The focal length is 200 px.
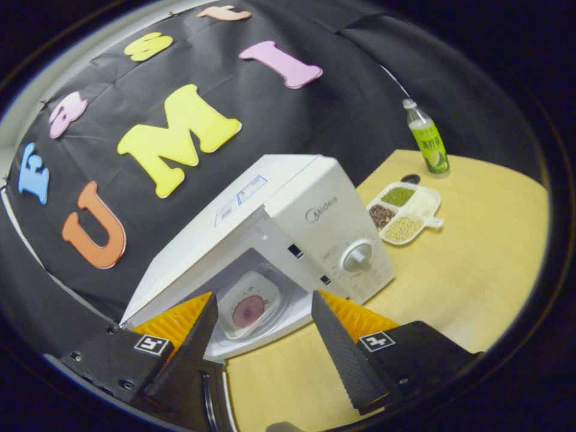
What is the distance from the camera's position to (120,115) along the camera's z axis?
373 mm

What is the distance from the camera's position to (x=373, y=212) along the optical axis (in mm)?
478

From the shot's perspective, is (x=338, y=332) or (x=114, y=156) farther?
(x=114, y=156)

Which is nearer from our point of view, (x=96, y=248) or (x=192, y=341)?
(x=192, y=341)

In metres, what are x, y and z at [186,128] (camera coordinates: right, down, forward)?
(-0.300, -0.316, 0.474)

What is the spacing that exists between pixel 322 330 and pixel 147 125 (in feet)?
2.337

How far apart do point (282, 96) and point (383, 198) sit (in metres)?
0.464

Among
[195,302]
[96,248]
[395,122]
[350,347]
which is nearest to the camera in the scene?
[350,347]

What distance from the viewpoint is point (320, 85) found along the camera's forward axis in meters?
0.515

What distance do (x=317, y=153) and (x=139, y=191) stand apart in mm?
632

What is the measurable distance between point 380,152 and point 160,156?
31.74 inches

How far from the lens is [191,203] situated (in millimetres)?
571

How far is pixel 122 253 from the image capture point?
482mm

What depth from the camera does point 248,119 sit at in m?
0.505

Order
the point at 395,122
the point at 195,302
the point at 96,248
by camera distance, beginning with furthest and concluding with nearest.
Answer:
the point at 395,122
the point at 96,248
the point at 195,302

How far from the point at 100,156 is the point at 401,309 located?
3.273 feet

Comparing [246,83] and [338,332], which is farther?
[246,83]

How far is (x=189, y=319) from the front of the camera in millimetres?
89

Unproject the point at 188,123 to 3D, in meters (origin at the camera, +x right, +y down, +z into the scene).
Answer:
(-0.295, -0.331, 0.469)

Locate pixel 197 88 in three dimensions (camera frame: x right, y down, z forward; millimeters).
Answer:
(-262, -466, 425)

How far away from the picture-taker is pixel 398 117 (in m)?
0.651

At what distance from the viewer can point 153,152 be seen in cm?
47.4

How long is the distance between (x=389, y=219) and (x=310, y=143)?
0.355 meters
